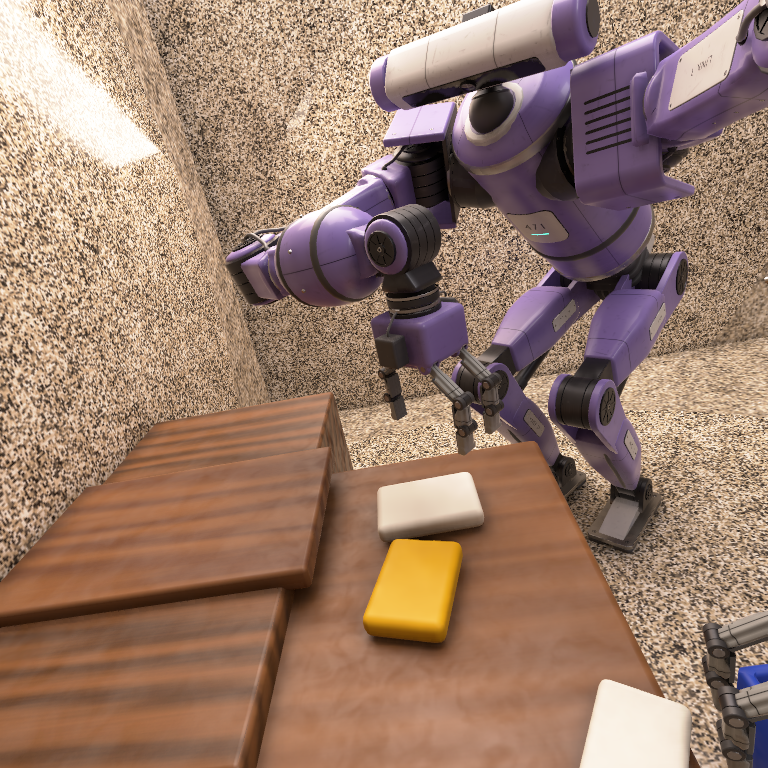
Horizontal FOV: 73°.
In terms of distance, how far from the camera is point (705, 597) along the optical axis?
99.2 centimetres

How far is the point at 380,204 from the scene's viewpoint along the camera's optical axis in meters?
0.905

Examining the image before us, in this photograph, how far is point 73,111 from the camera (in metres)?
1.040

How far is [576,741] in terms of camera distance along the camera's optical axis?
42.3 cm

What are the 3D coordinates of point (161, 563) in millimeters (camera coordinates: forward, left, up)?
(659, 282, -228)

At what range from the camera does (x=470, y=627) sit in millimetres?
541

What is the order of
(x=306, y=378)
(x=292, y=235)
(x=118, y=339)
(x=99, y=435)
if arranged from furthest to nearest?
(x=306, y=378)
(x=118, y=339)
(x=99, y=435)
(x=292, y=235)

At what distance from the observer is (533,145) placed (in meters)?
0.762

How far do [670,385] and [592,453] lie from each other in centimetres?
91.2

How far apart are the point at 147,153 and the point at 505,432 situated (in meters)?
1.132

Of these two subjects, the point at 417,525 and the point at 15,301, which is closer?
the point at 417,525

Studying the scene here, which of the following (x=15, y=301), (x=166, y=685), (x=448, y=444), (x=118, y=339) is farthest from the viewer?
(x=448, y=444)

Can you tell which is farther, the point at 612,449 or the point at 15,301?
the point at 612,449

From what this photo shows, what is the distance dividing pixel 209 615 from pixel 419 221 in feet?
1.639

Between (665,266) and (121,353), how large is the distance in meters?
1.134

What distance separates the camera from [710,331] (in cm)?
190.7

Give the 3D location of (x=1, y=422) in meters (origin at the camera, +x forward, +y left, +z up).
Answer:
(0.737, 0.544, -0.055)

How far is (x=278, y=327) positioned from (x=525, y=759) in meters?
1.667

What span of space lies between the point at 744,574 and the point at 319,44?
1747 mm

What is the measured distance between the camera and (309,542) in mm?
640

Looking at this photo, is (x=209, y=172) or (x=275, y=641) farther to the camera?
(x=209, y=172)

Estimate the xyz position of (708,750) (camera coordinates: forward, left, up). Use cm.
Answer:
(76.3, -47.7, -53.9)

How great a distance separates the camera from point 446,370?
6.508 feet
